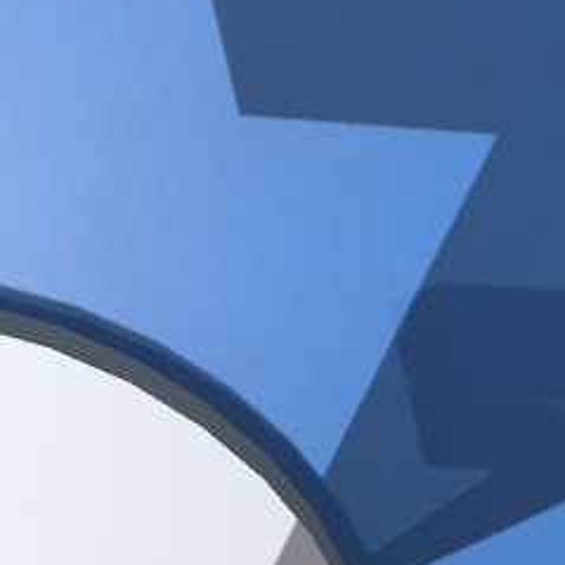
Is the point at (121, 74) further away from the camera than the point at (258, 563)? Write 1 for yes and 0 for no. 0
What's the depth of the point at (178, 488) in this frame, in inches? roughly 5.5 inches
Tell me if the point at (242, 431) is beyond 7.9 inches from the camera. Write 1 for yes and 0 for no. 0
